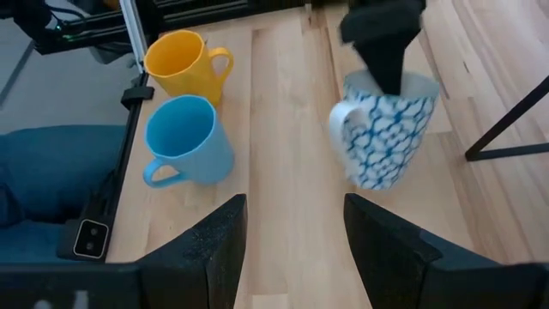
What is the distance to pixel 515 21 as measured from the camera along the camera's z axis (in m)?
0.421

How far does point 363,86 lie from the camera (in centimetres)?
27.3

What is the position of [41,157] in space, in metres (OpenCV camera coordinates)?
(-0.474, 0.000, 0.565)

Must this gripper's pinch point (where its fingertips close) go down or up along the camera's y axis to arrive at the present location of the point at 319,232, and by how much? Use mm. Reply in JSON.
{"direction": "down", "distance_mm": 71}

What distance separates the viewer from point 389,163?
267mm

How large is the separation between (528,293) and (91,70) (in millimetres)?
2148

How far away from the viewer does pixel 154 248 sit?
0.362m

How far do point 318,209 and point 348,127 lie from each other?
0.127 m

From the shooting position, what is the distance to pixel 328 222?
0.337m

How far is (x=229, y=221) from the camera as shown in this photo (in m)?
0.079

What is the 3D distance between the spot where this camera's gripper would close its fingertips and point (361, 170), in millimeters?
192

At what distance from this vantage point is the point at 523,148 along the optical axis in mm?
333

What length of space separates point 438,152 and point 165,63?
1.310 ft

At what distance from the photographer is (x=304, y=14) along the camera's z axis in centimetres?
52.1

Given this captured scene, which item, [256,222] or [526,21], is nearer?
[256,222]

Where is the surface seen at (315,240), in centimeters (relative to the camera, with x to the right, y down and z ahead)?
(5.1, 9.9, 33.0)

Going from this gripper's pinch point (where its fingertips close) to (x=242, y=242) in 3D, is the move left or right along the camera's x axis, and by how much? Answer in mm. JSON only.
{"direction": "left", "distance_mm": 20}

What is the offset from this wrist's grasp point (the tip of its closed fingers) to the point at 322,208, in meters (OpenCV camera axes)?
(0.053, 0.045, 0.237)

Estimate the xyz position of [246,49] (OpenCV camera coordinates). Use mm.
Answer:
(-47, -197, 506)

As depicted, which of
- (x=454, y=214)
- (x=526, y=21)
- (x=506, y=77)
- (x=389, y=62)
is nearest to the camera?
(x=389, y=62)

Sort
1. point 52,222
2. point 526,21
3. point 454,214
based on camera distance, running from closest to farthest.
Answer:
point 454,214
point 526,21
point 52,222

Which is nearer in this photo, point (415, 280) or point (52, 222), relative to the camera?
point (415, 280)

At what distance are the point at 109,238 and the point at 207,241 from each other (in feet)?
1.244

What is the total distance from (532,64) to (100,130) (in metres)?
0.770

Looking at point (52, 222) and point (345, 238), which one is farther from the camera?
point (52, 222)

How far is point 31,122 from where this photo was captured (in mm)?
1619
